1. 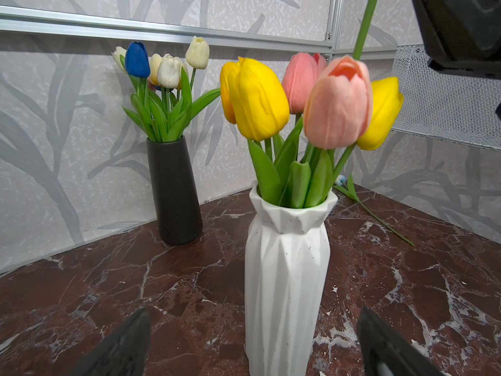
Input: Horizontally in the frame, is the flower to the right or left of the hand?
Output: right
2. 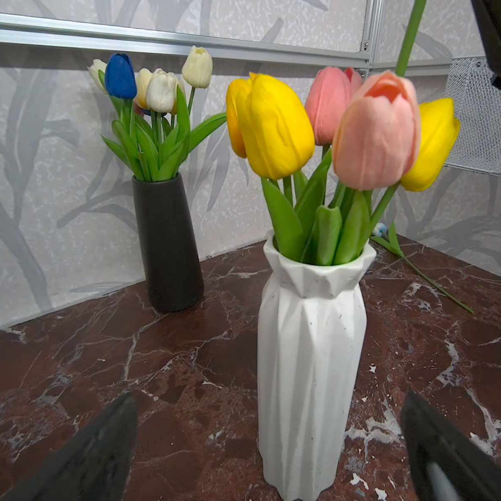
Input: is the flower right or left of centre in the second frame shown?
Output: right
